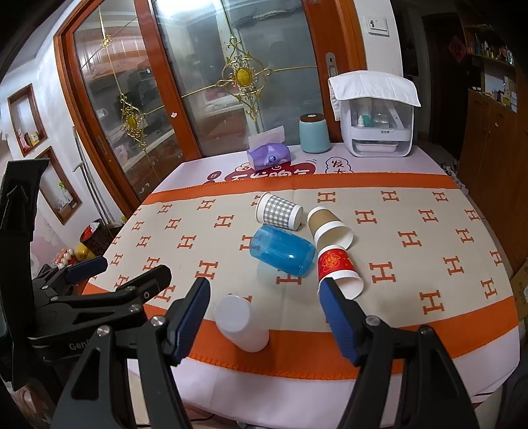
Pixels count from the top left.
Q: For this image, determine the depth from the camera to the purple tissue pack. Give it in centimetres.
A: 65.0 cm.
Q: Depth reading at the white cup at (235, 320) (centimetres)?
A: 22.3 cm.
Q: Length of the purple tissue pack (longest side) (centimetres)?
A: 14.2 cm.
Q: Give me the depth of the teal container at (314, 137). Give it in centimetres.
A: 64.9 cm.
